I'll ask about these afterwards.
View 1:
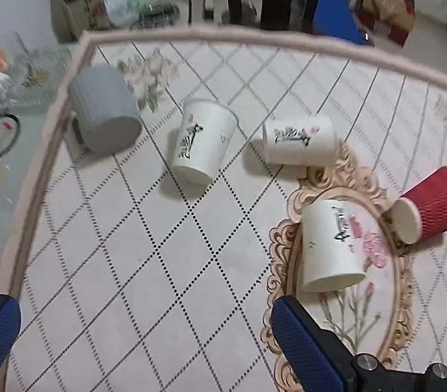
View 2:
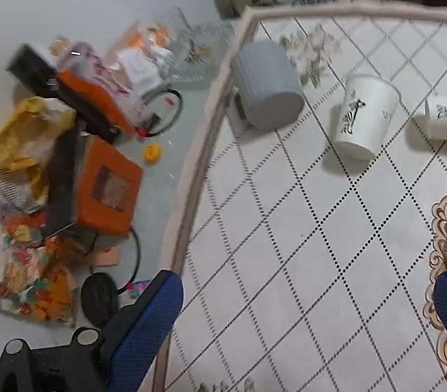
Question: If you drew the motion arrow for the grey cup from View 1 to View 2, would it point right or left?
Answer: right

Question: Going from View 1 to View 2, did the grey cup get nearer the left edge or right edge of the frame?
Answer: right edge

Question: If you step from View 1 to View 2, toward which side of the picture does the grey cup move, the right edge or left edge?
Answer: right edge

